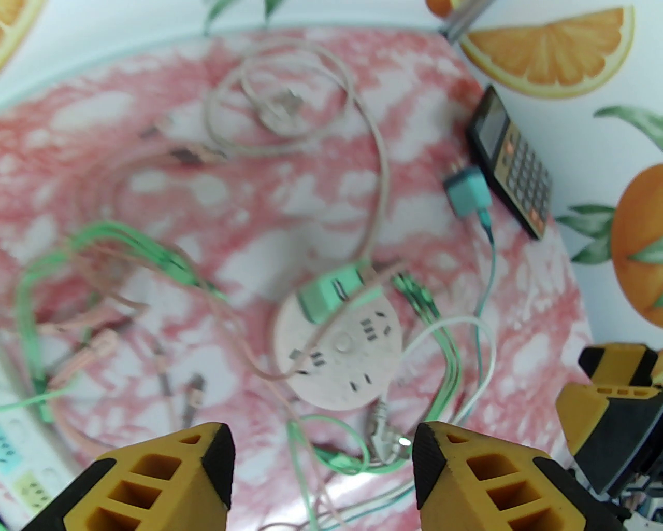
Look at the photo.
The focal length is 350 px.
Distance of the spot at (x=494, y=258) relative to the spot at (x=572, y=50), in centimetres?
About 37.6 centimetres apart.

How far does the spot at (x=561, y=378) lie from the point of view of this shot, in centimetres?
It's 37.1 centimetres away.

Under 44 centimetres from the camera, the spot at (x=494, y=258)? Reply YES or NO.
YES.

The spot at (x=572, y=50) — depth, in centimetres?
Around 32.9 centimetres.

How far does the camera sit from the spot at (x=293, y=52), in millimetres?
Looks like 337 millimetres.

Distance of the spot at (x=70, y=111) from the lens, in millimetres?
It's roughly 237 millimetres from the lens.

